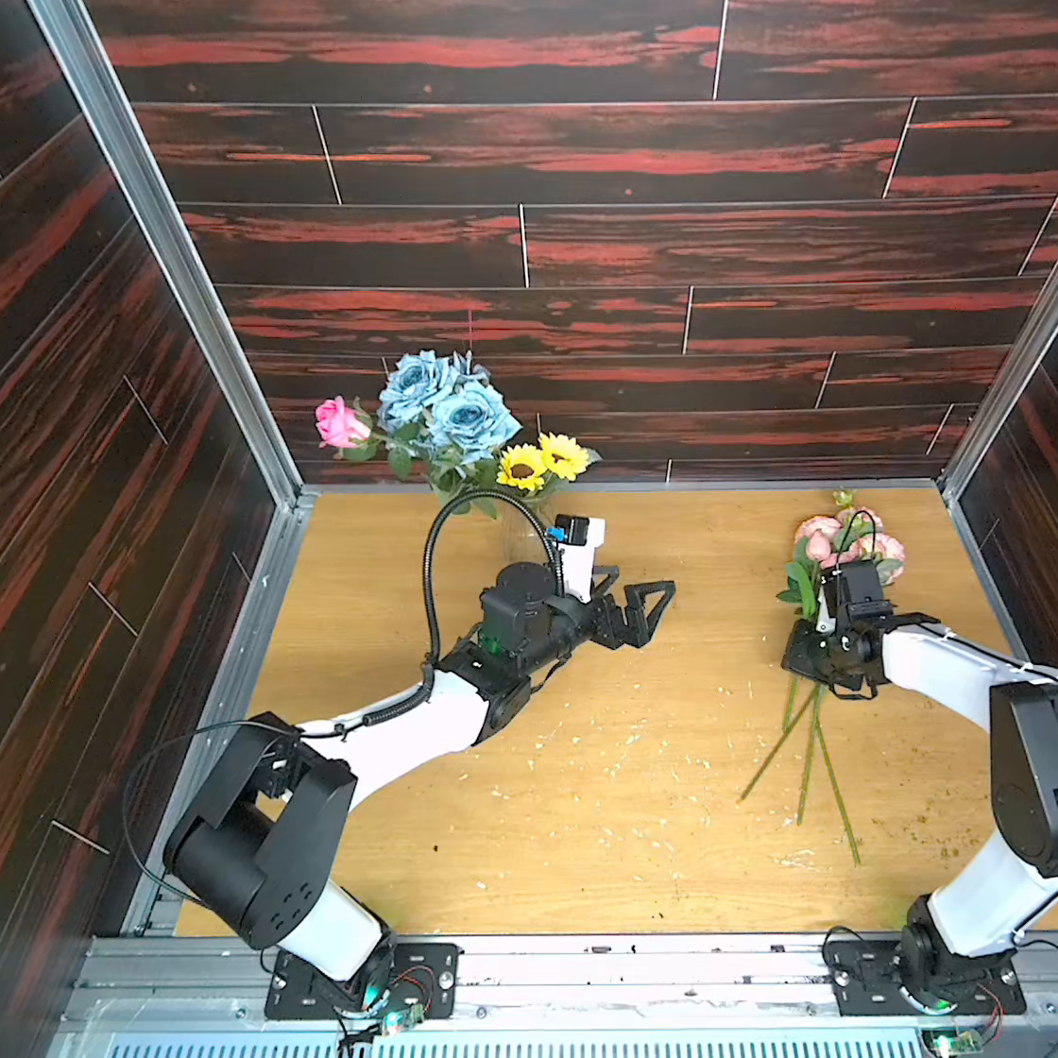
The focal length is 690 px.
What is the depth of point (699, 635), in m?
1.037
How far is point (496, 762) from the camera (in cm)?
91.5
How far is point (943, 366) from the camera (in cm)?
106.3
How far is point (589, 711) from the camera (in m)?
0.960
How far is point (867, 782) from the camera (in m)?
0.897
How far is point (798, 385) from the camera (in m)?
1.082
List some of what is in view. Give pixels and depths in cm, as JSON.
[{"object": "yellow sunflower small", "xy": [565, 455], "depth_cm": 96.2}, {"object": "magenta rose", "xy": [339, 425], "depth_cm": 74.4}]
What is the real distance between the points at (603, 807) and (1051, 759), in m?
0.528
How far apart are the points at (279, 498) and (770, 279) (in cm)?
89.7
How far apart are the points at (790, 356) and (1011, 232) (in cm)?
30.8
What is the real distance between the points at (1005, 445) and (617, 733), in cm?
77.2
